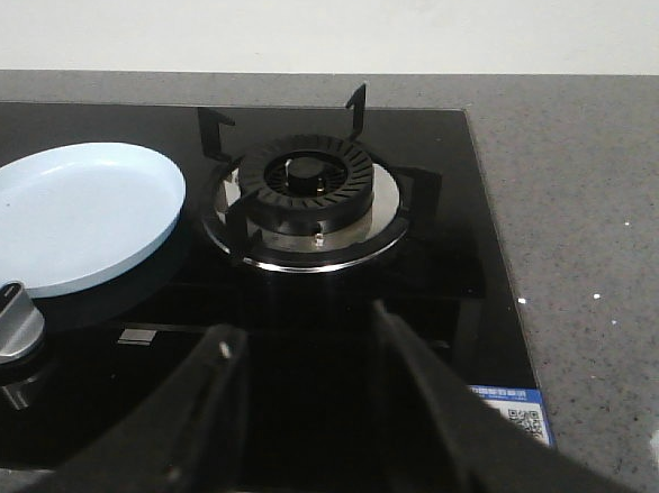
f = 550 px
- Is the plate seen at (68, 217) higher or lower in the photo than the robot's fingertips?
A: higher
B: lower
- A: higher
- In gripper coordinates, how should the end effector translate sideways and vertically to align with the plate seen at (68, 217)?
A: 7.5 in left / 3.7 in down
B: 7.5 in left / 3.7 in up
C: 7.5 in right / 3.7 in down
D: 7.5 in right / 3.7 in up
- A: 7.5 in left / 3.7 in down
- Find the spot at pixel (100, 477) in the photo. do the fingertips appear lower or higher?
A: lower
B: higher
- B: higher
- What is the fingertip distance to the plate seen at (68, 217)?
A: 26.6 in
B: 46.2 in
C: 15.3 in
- C: 15.3 in
